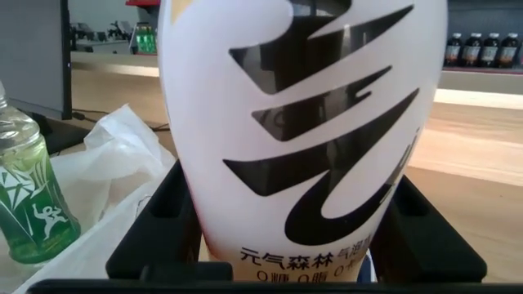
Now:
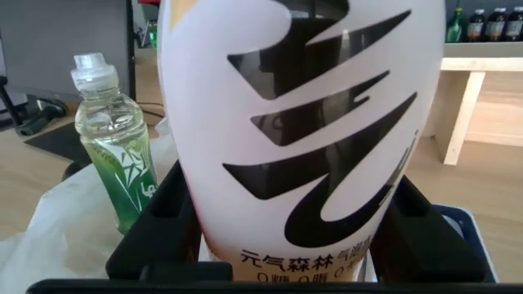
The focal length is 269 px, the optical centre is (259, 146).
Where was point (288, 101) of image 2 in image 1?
moved
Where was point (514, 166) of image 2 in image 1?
[455, 198]
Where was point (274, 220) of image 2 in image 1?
moved
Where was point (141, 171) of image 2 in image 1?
[32, 192]
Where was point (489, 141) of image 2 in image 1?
[438, 170]
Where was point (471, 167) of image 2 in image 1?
hidden
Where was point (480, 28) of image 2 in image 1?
[458, 51]
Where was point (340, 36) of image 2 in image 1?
moved
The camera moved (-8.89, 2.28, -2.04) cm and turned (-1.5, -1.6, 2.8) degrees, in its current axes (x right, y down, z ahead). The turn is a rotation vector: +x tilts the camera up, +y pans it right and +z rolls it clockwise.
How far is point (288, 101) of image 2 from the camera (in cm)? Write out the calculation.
Same point in image 1: it moved, so can't triangulate
Depth ≈ 5.2 cm
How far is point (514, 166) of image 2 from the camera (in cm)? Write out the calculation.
Same point in image 1: (455, 198)
Lens distortion: small
Without the rotation = (455, 198) rotated by (1.5, 1.6, -2.8) degrees = (468, 182)
Disparity in x = 468 - 514 = -46 px
Pixels from centre = 468 - 259 = 209 px
Depth = (focal length · move right - pixels from centre · move ahead) / disparity = (269 · (-8.89) - 209 · (-2.04)) / (-46) = (-2391.41 - (-426.36)) / (-46) = -1965.05 / (-46) = 42.7 cm
